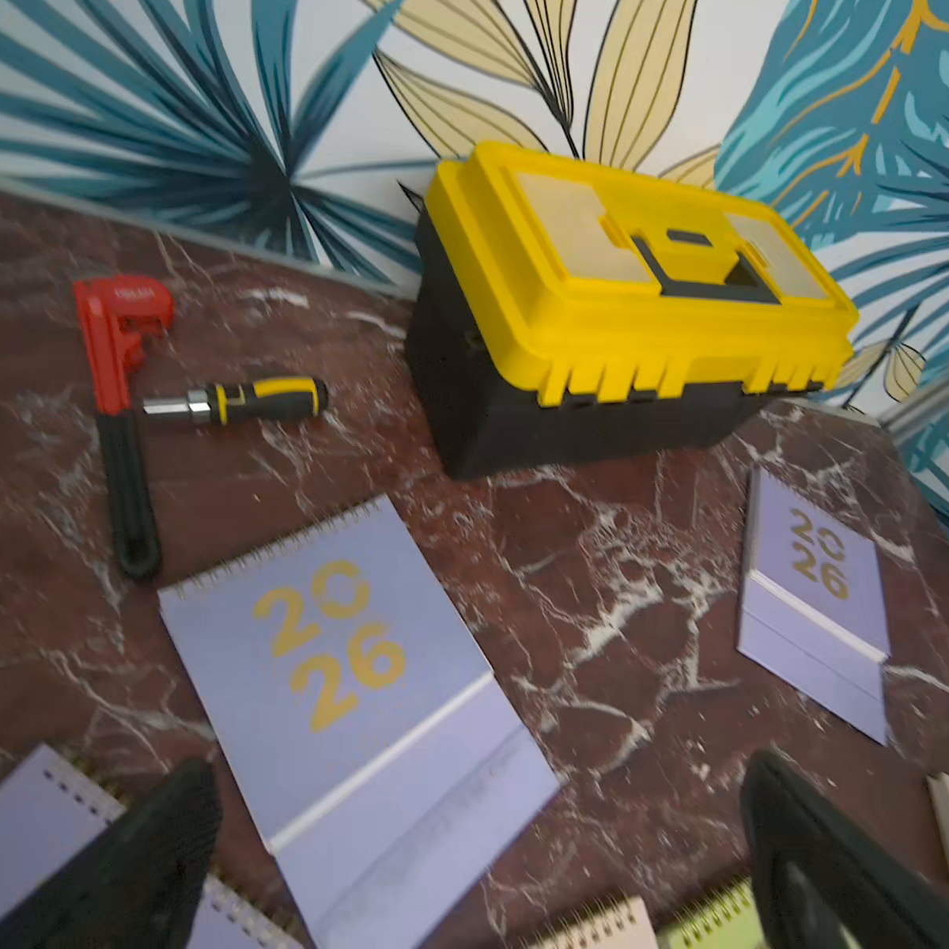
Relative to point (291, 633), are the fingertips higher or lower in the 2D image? lower
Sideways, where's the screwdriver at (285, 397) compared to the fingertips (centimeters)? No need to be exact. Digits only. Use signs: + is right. -14
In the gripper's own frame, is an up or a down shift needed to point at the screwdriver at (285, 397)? down
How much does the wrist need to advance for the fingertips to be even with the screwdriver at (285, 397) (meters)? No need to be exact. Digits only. 0.30
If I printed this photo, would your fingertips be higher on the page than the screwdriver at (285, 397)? no
